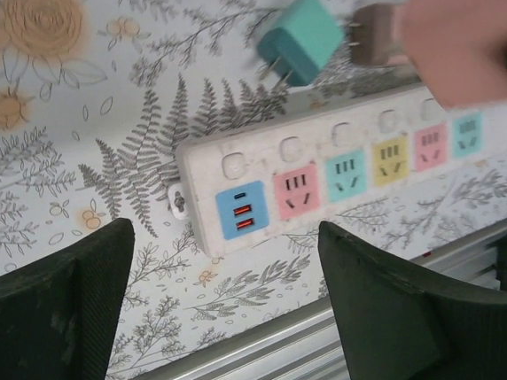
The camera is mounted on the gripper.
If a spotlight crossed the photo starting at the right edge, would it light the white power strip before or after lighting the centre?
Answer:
Before.
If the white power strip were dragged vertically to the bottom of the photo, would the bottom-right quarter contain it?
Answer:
Yes.
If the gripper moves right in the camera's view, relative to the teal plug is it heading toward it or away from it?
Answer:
Toward it.
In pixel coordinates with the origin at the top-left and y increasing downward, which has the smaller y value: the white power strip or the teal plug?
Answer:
The teal plug.
